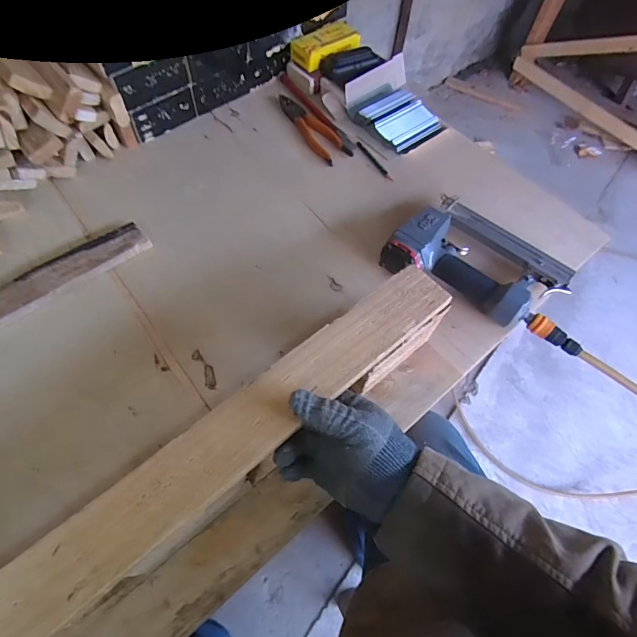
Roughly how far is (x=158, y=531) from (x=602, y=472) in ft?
3.766

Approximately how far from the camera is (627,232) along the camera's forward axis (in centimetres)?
138.9

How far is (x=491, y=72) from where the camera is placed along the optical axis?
1748 millimetres

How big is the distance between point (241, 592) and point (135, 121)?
94.8 cm

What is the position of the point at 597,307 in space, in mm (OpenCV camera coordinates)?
(861, -34, 1254)

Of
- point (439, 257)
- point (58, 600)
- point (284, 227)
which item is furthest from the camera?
point (284, 227)

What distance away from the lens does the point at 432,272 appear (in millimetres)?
561

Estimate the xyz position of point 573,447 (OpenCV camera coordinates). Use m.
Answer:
(0.669, 0.340, 1.068)

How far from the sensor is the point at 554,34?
1732 millimetres

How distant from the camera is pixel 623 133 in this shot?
146.9cm

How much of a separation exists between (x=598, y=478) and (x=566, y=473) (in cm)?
8.2

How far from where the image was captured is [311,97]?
0.747 meters

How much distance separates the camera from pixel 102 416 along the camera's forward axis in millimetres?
464

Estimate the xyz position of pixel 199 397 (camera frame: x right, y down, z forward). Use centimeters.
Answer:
(-14.2, 9.3, 48.2)

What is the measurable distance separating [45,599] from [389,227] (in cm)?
56.9

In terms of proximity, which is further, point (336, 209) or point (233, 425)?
point (336, 209)

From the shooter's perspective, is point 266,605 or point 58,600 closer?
point 58,600

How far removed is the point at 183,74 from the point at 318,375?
0.570 meters

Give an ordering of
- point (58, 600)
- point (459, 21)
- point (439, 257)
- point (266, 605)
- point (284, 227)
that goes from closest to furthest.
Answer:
point (58, 600)
point (439, 257)
point (284, 227)
point (266, 605)
point (459, 21)

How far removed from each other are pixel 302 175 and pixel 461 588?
579mm

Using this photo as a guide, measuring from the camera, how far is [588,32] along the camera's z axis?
1.603m

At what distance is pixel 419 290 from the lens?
1.410 feet

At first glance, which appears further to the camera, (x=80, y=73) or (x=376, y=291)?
(x=80, y=73)
